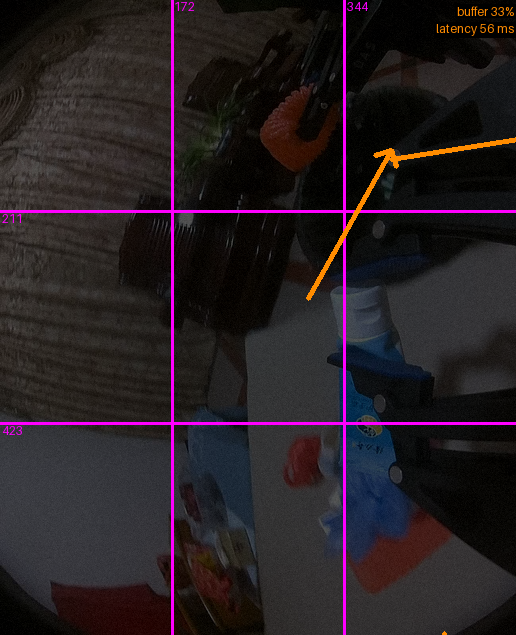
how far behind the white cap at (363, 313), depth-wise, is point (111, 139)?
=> Depth difference is 114.2 centimeters.
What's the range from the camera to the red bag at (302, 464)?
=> Around 28.5 centimeters.
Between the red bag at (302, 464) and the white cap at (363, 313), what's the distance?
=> My estimate is 27.2 centimeters.
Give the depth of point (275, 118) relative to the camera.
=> 14.0 centimeters, roughly.
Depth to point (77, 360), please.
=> I'd estimate 163.9 centimeters.
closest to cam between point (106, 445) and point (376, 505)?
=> That would be point (376, 505).
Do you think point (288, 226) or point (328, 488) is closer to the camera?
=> Point (328, 488) is closest.
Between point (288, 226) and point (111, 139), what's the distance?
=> ~167.2 centimeters
